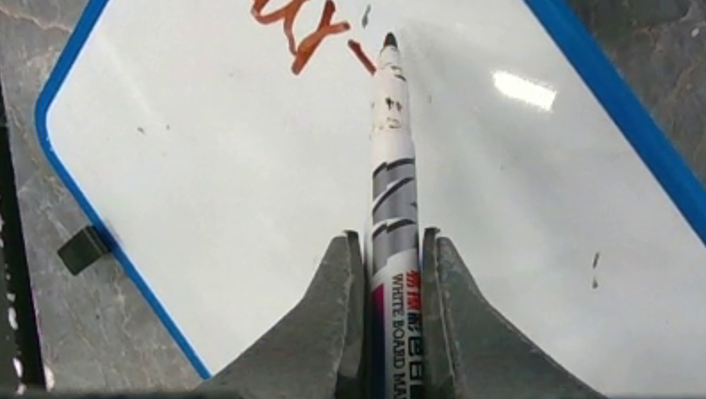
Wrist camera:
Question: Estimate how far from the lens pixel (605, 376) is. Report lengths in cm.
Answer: Maybe 19.7 centimeters.

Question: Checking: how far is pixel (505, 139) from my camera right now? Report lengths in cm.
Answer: Close to 18.7 centimeters.

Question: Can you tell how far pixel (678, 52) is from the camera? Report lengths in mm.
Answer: I'd say 317 millimeters.

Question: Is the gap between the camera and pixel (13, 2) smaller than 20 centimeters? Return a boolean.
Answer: false

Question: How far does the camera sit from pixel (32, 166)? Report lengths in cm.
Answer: About 34.1 centimeters from the camera.

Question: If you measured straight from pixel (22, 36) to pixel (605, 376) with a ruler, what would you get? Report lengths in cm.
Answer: I get 27.9 centimeters.

